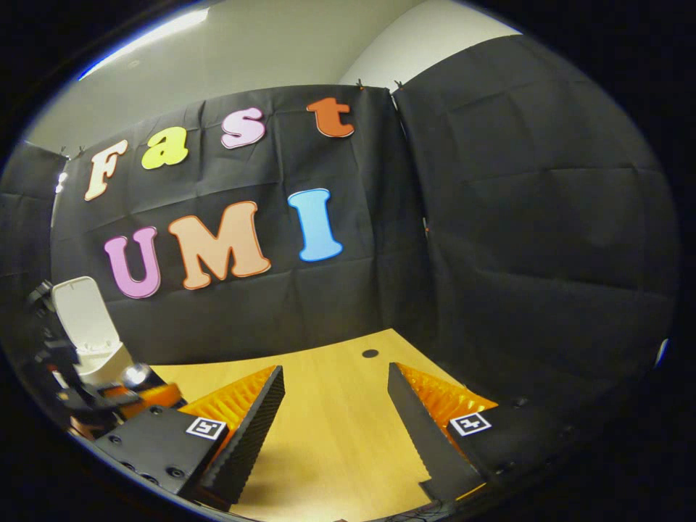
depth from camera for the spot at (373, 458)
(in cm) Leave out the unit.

28.7

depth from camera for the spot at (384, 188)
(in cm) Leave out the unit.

96.7

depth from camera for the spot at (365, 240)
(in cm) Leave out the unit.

93.2

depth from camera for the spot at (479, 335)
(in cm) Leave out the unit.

79.5

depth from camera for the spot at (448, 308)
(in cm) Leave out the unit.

94.6

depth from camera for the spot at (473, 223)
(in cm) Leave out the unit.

78.9

